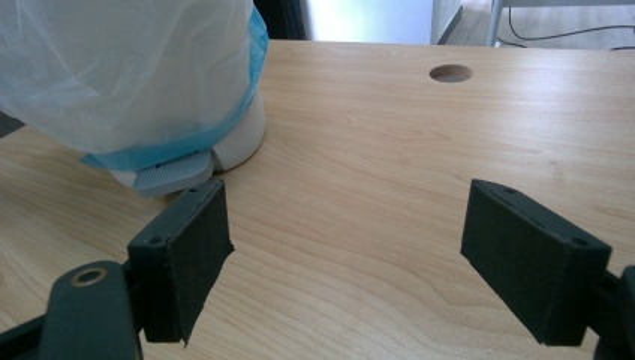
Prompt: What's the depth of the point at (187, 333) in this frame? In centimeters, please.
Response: 7.2 centimeters or so.

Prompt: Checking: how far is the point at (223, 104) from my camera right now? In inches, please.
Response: The camera is 10.6 inches from the point at (223, 104).

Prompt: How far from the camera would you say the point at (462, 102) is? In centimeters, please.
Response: Around 34.1 centimeters.

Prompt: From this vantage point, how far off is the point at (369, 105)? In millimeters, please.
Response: That's 367 millimeters.

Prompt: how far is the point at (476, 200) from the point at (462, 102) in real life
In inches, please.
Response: About 11.3 inches.

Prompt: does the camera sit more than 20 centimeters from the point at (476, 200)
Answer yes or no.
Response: no

